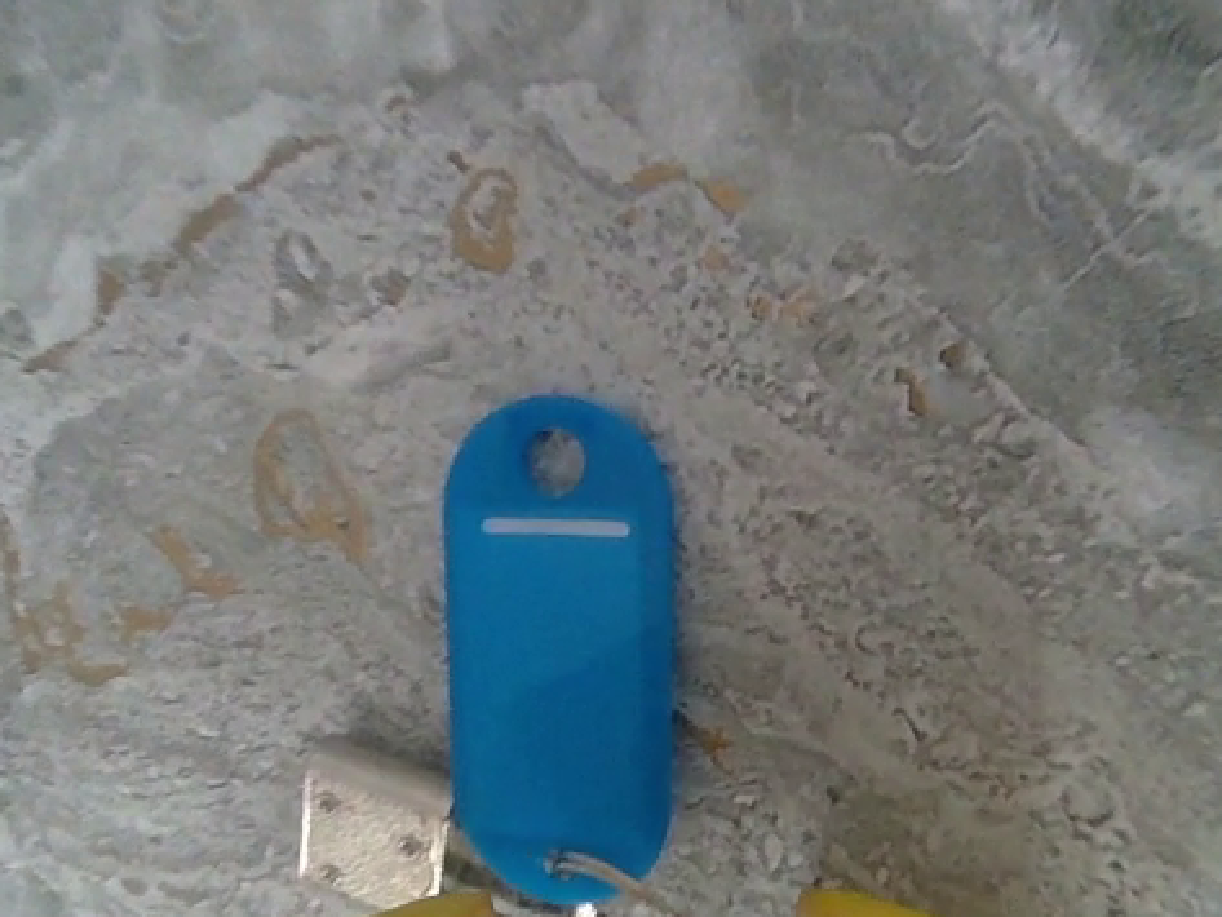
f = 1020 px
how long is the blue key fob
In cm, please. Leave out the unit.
4.9
